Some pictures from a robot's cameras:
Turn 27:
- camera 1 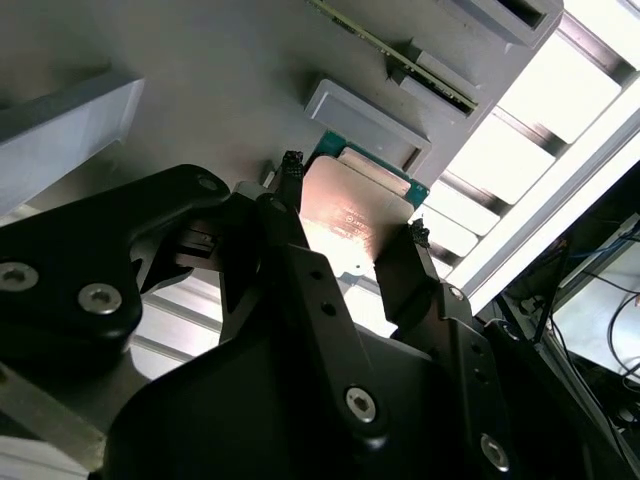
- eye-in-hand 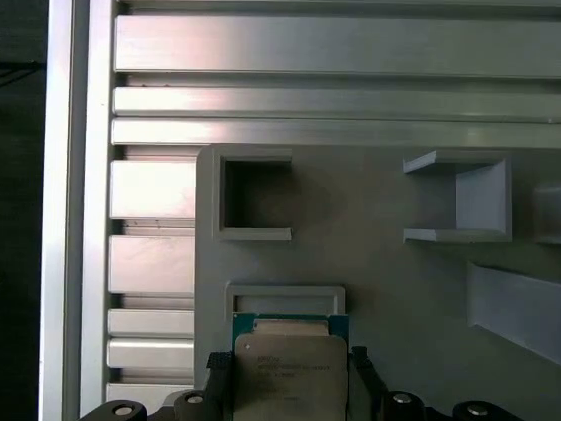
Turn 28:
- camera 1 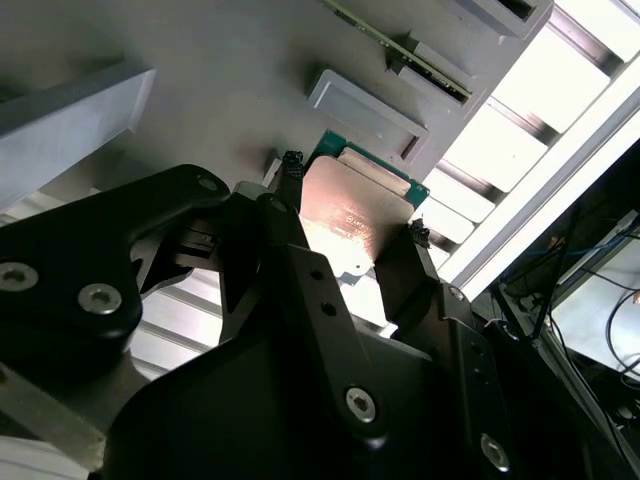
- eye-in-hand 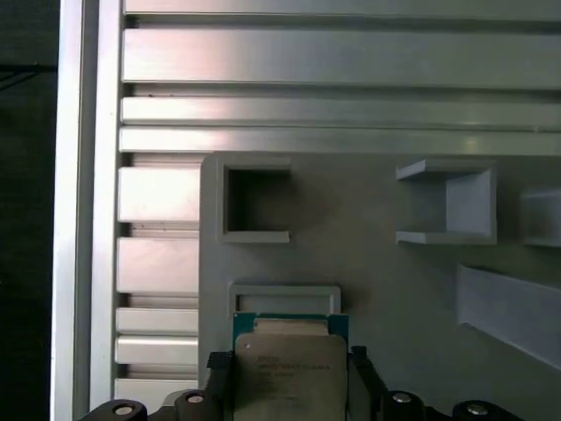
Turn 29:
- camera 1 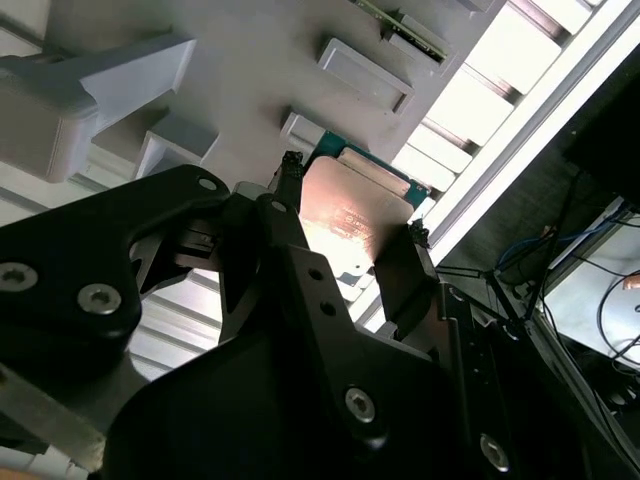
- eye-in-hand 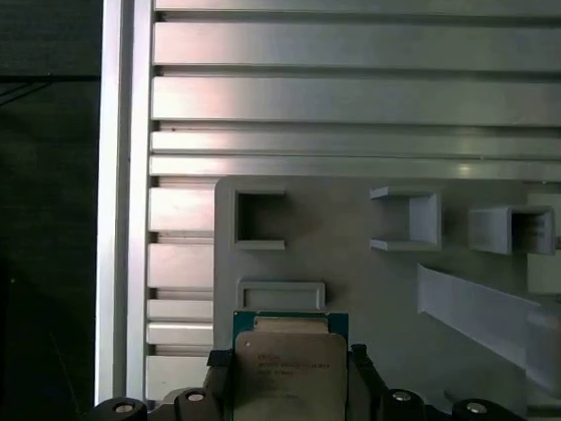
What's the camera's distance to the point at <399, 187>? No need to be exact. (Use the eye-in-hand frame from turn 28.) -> 22 cm
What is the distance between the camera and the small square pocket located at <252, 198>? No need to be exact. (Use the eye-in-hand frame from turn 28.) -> 22 cm
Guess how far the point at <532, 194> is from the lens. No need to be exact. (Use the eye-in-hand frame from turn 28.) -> 22 cm
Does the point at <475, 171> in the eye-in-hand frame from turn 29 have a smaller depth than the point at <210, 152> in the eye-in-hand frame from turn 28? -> No
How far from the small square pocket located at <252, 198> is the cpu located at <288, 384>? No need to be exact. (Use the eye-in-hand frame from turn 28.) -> 10 cm
